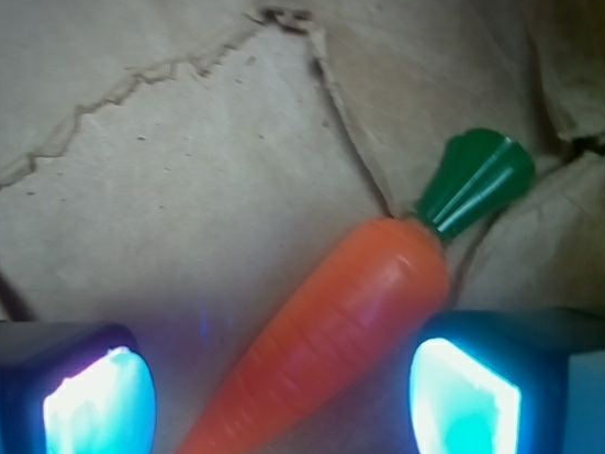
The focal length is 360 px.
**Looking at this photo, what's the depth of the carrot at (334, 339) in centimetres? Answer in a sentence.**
From the lens, the carrot at (334, 339) is about 8.2 cm away.

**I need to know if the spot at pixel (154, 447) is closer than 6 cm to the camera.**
No.

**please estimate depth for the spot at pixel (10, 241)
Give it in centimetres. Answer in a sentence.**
Measured from the camera, the spot at pixel (10, 241) is 8.7 cm away.

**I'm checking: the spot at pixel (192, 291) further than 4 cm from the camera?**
Yes.

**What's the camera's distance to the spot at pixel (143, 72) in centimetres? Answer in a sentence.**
In this image, the depth of the spot at pixel (143, 72) is roughly 9.2 cm.

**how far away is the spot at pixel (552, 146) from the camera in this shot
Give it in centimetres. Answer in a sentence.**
In camera coordinates, the spot at pixel (552, 146) has a depth of 10.9 cm.

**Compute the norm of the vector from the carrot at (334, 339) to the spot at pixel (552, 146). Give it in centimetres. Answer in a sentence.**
Going straight from the carrot at (334, 339) to the spot at pixel (552, 146) covers 8.8 cm.

